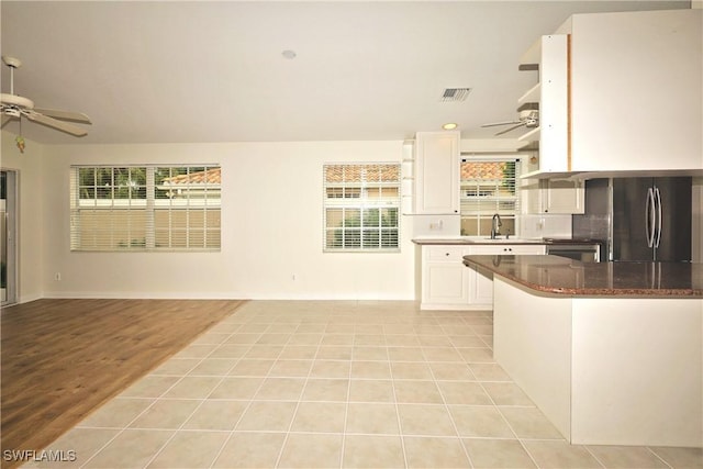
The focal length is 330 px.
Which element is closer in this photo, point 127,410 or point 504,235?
point 127,410

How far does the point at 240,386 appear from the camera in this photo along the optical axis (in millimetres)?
2301

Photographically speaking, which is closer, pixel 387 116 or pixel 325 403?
pixel 325 403

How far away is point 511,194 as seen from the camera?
16.4 ft

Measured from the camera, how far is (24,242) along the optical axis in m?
4.86

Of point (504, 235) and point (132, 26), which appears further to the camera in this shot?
point (504, 235)

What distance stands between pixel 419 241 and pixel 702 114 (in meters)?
3.00

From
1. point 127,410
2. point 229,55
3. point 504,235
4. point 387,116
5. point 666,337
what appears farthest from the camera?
point 504,235

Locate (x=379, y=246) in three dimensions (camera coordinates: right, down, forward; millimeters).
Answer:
(439, 189, 5129)

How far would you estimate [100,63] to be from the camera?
2740mm

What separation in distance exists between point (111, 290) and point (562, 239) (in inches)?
264

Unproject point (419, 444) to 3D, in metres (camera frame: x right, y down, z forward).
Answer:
(0.35, 1.07, 1.68)

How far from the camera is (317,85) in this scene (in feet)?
10.3

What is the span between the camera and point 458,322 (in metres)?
3.82

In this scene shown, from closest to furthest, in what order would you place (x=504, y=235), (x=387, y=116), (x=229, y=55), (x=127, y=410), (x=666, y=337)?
(x=666, y=337) < (x=127, y=410) < (x=229, y=55) < (x=387, y=116) < (x=504, y=235)

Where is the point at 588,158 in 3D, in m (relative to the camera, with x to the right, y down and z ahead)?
(1.34, -0.43, 1.85)

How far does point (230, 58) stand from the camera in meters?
2.66

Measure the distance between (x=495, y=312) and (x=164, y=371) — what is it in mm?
2666

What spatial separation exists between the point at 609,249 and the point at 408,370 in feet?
9.60

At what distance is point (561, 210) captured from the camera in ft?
14.8

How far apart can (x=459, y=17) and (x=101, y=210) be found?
5655 millimetres

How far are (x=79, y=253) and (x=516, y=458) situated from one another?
623 cm

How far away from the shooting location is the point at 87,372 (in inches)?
99.3
